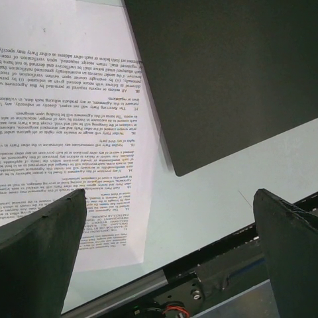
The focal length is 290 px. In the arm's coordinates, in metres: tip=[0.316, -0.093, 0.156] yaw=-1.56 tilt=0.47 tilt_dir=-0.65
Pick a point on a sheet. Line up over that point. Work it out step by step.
Sheet: pixel (22, 112)
Spot straight below the gripper: (124, 109)
Offset right in the picture ≈ -0.088 m
Offset up in the picture ≈ 0.007 m
Picture right, in the arm's axes = (cos(yaw), sin(yaw)) = (cos(-1.56), sin(-1.56)) = (0.011, -1.000)
Picture up, in the arm's axes = (-sin(yaw), cos(yaw)) = (1.000, 0.011)
Move = offset right × picture right + offset up × picture up = -0.088 × (0.011, -1.000) + 0.007 × (1.000, 0.011) = (0.006, 0.088) m
New position = tip + move = (0.316, -0.093) + (0.006, 0.088) = (0.322, -0.005) m
Distance to move = √(0.006² + 0.088²) = 0.088 m
Lined up already (within 0.02 m)? 0.088 ≥ 0.02, so no
